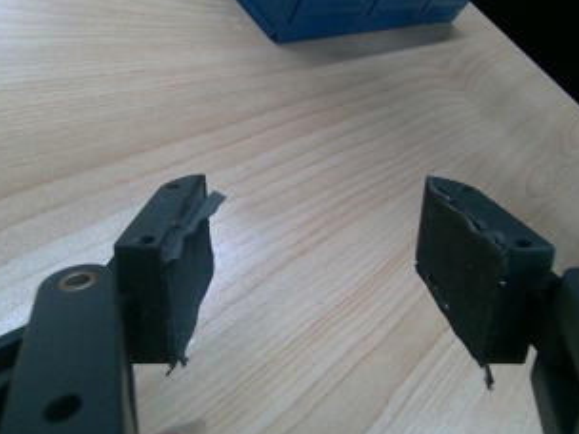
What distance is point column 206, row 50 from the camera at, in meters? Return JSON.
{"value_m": 0.229}
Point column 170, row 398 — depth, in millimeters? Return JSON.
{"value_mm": 131}
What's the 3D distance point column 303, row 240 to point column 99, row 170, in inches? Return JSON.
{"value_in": 3.5}
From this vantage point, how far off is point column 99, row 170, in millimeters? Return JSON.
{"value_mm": 162}
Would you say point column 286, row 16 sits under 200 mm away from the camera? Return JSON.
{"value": false}
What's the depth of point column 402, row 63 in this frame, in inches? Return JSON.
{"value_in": 12.6}
